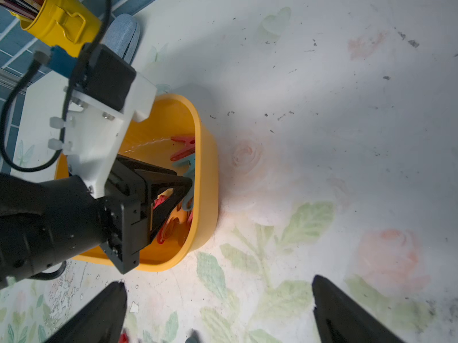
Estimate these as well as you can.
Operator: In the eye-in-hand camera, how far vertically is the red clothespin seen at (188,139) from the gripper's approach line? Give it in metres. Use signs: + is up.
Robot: 0.013
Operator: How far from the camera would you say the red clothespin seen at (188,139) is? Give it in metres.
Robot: 0.259
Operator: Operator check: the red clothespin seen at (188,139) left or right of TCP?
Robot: left
